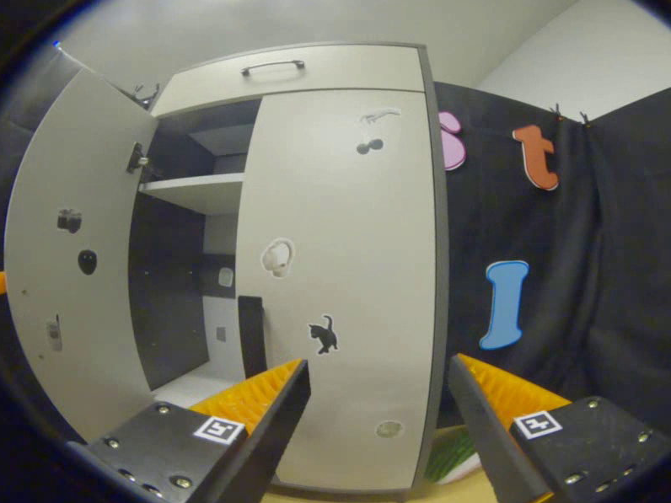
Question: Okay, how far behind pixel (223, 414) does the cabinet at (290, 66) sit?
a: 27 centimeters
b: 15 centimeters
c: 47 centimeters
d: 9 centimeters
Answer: a

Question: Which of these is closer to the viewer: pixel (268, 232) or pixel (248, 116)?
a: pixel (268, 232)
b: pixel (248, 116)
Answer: a

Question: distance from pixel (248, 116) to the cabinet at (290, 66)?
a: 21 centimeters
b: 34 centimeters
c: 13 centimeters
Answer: c

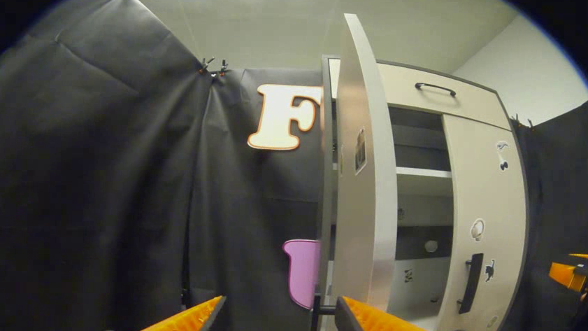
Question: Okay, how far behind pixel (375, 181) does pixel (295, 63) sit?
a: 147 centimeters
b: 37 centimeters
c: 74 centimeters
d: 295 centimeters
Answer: a

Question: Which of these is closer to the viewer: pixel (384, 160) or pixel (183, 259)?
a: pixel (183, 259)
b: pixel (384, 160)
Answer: b

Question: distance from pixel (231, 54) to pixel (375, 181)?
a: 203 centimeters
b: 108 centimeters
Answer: a

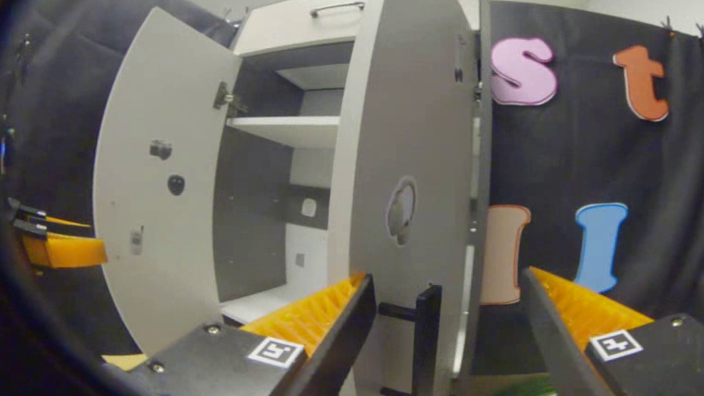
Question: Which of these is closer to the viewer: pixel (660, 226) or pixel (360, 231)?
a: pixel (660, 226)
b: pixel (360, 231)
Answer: b

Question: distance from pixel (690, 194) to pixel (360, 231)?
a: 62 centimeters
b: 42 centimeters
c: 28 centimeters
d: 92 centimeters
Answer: d

